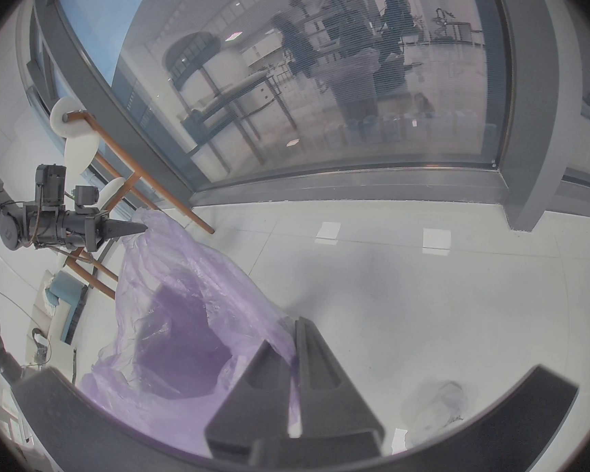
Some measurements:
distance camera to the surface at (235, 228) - 67 cm.
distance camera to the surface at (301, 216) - 55 cm.
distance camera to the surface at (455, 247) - 29 cm.
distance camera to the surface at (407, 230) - 37 cm.
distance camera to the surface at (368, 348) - 27 cm.
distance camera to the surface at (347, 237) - 43 cm.
